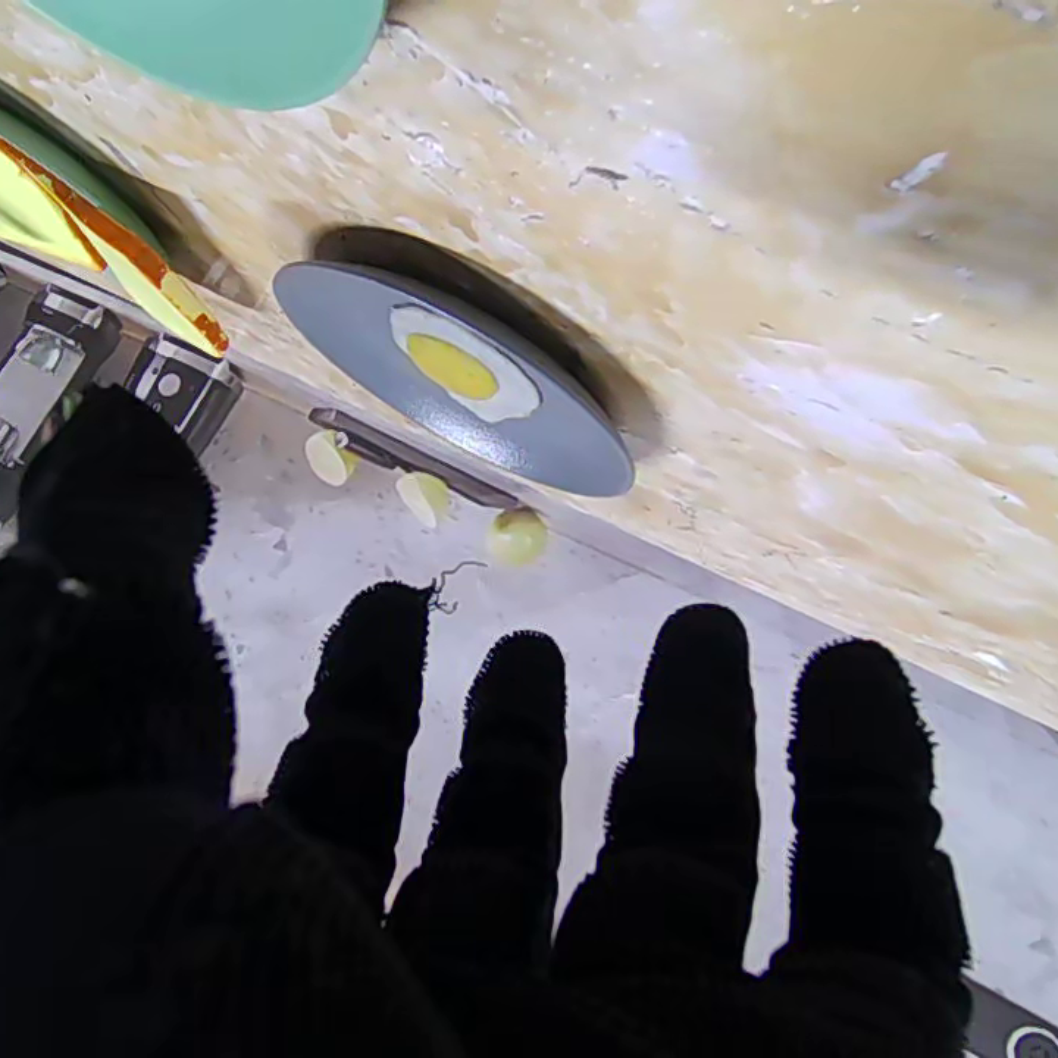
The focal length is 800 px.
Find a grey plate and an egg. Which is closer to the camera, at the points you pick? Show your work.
Grey plate: at (529, 450), depth ≈ 40.6 cm
Egg: at (451, 354), depth ≈ 35.0 cm
Compare the depths: 35.0 < 40.6
Closer to the camera: egg
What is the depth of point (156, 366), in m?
0.686
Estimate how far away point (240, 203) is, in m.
0.338
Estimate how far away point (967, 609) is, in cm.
33.6
